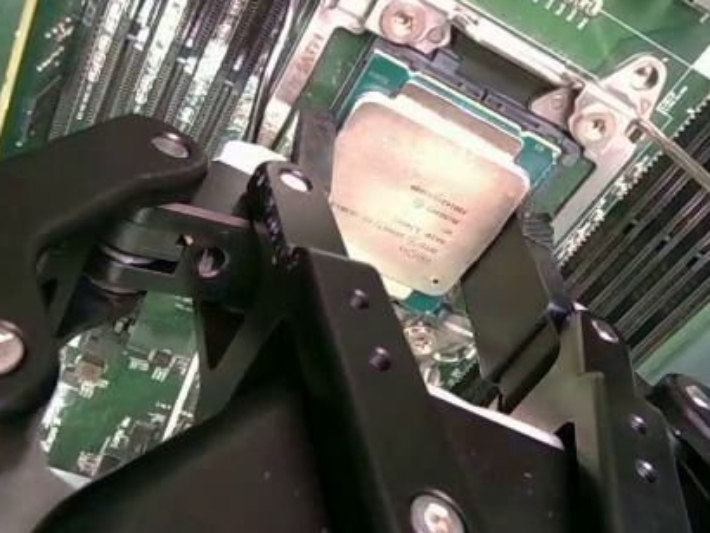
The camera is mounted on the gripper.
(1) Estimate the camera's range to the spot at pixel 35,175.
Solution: Around 8.5 centimeters.
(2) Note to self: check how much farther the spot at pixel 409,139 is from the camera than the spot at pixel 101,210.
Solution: Around 5.0 centimeters.
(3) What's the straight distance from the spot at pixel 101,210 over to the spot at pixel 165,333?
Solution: Around 10.2 centimeters.
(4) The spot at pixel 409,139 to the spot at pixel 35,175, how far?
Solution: Around 7.5 centimeters.
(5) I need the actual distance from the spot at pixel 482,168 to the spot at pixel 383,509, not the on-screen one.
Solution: Around 9.3 centimeters.
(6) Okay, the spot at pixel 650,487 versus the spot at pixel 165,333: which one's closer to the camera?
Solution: The spot at pixel 650,487.
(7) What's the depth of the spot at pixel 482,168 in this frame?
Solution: Around 14.2 centimeters.
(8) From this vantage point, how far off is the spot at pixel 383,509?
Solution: Around 6.2 centimeters.
